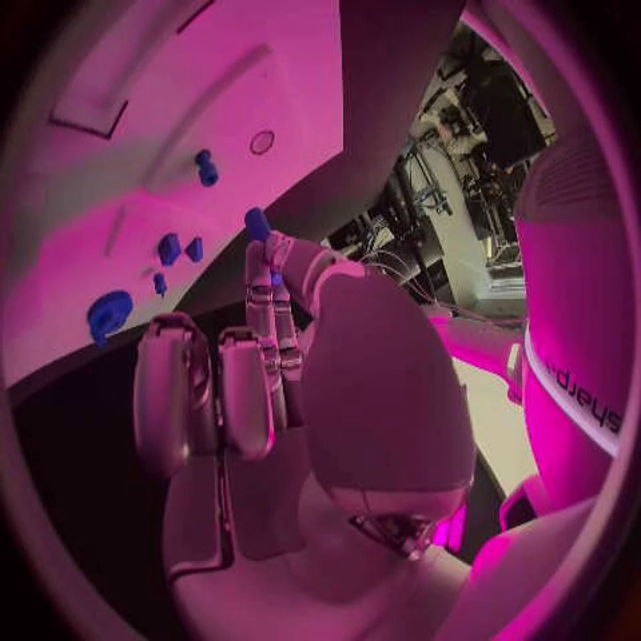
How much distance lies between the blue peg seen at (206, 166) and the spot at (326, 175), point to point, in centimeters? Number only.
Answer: 20.1
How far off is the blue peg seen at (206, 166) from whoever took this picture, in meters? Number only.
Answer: 0.094
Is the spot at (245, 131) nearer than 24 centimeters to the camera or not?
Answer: Yes.
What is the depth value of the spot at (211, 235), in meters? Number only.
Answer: 0.196
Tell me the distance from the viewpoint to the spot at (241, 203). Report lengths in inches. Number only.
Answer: 7.2
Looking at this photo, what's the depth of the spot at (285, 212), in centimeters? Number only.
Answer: 28.4
